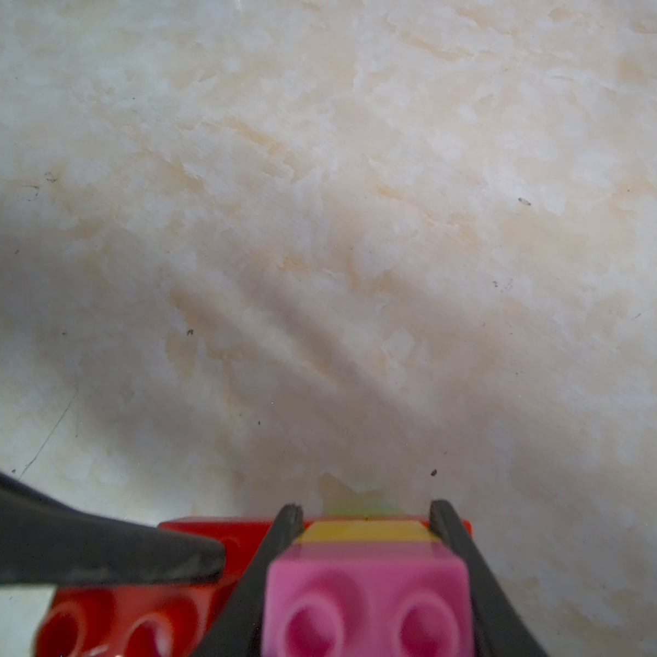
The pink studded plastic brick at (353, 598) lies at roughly 55 mm from the camera.
